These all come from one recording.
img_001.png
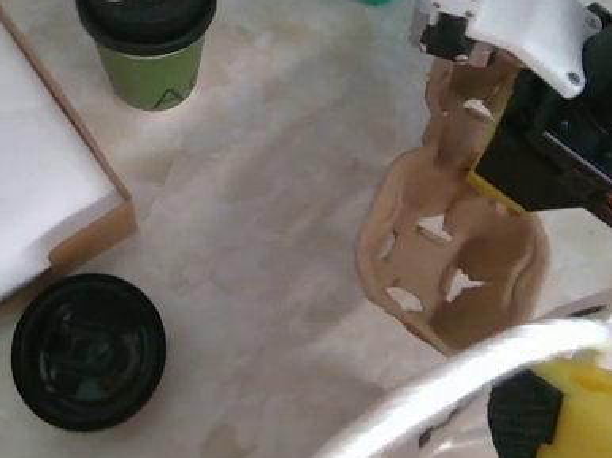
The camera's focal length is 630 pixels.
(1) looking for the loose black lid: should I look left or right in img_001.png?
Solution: left
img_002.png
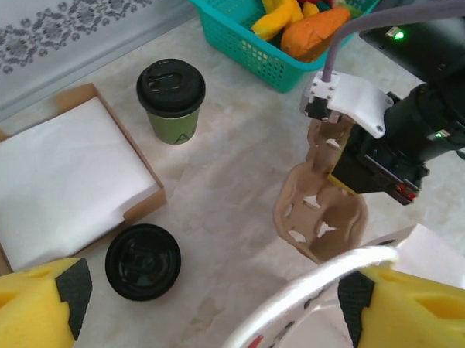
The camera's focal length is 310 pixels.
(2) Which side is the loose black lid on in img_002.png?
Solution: left
